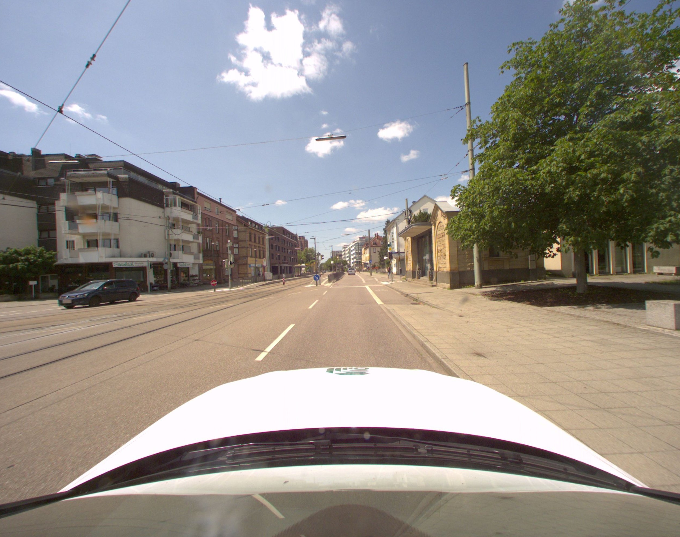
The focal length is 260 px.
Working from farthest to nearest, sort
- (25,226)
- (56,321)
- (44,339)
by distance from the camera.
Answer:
(25,226) > (56,321) > (44,339)

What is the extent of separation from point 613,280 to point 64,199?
4413 cm

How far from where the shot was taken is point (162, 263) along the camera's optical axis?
97.4 ft

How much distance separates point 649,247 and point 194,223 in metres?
42.2

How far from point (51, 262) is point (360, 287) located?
27958 mm

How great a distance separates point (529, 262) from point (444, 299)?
7.16m

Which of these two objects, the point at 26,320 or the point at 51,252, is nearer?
the point at 26,320

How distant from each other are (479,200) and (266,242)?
7086cm

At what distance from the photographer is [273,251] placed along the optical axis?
80206mm

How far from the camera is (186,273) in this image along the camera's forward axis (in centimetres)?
3810

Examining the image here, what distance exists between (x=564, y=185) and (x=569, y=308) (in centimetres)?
358

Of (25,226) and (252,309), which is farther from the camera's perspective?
(25,226)

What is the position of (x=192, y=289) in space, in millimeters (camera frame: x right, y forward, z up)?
(-19380, 34682, -2694)

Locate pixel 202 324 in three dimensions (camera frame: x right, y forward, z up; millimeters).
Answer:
(-4266, 8237, -1737)

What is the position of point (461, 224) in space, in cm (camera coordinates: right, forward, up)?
(478, 1020, 170)

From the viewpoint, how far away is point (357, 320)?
25.7 ft

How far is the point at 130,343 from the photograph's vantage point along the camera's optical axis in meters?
6.25

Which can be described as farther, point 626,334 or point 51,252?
point 51,252

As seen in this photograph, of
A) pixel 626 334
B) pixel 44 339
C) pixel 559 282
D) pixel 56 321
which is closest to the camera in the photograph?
pixel 626 334

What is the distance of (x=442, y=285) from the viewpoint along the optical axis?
16.5 m

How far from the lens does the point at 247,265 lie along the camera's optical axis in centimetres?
6002

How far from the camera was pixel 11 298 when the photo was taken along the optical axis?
22378mm

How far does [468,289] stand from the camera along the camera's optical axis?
47.7 ft
